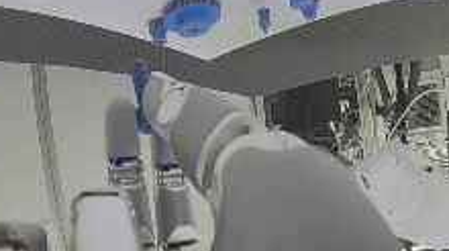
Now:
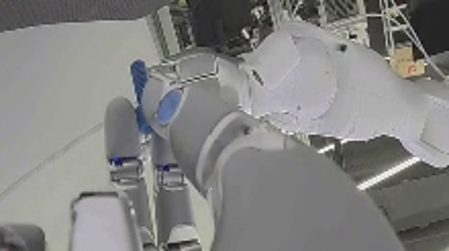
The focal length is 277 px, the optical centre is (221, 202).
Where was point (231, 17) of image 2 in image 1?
[320, 107]
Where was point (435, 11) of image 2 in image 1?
out of view
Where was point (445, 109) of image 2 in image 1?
out of view
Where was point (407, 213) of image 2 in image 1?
out of view
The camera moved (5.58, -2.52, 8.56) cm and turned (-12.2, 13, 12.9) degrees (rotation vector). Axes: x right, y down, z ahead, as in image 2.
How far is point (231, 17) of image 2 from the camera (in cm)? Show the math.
In image 1: (320, 107)
Lens distortion: too large to triangulate
Depth by eye ≈ 198.5 cm
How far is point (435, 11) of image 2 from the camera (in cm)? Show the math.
In image 1: out of view, so can't triangulate
Depth by eye ≈ 243.5 cm
